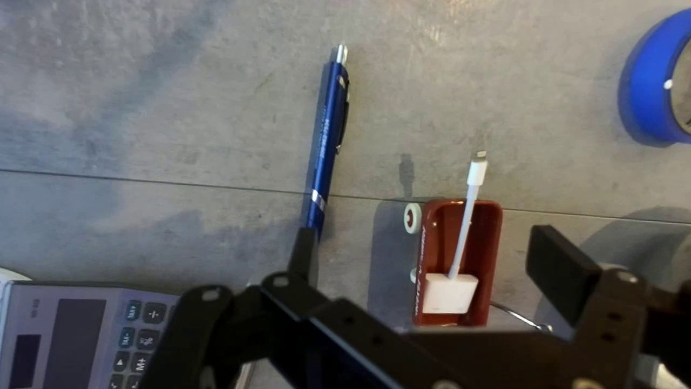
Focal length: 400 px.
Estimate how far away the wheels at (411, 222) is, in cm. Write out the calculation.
Real size ≈ 2.1 cm
Edges: (411, 234), (413, 202)
Size in pixels = √((413 - 411)² + (234 - 202)²) = 32 px
Depth = focal length × real size / size in pixels = 400 × 2.1 / 32 = 26.2 cm
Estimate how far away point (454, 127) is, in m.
0.26
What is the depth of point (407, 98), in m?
0.25
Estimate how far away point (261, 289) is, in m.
0.11
